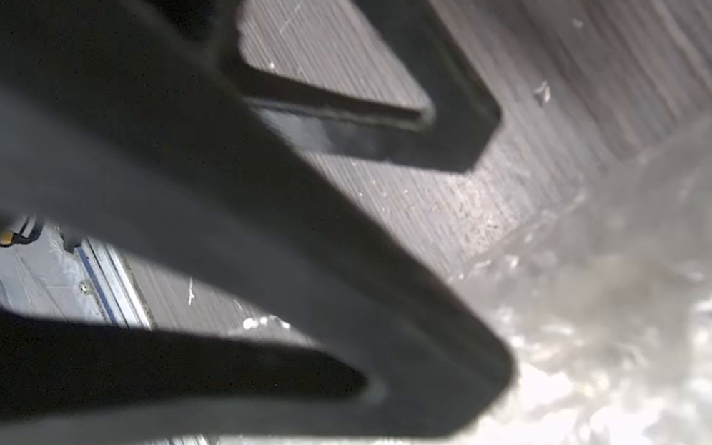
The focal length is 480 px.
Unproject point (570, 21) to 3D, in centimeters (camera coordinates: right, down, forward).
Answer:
(5.0, -4.3, 11.5)

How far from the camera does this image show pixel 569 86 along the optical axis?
11.7cm

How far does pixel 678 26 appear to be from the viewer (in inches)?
3.88

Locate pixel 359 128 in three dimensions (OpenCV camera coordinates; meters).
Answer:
(0.001, -0.019, 0.112)

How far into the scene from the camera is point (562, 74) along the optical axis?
118 millimetres

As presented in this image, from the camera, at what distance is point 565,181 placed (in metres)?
0.121

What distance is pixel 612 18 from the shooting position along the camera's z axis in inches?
4.24

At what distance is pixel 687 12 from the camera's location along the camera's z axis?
97 mm

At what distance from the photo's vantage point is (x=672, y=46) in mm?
100

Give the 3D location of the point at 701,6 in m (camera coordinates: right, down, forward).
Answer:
(0.068, -0.039, 0.095)

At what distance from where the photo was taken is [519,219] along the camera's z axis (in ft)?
0.434

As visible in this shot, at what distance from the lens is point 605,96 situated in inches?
4.37
